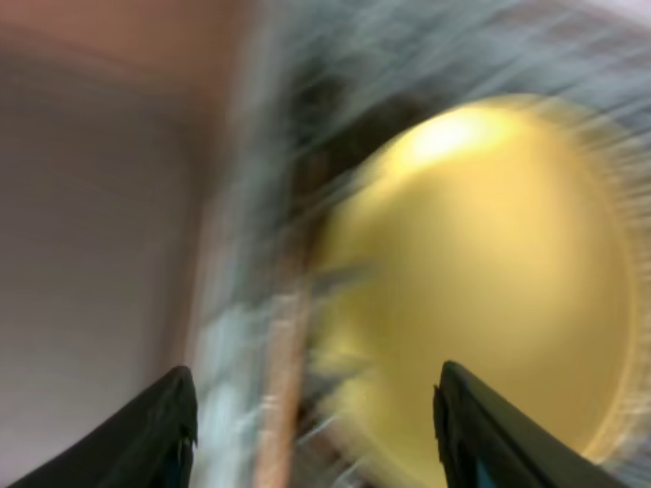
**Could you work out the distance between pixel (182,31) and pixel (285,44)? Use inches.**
2.8

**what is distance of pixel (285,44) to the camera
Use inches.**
12.1

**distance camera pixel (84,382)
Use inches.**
9.8

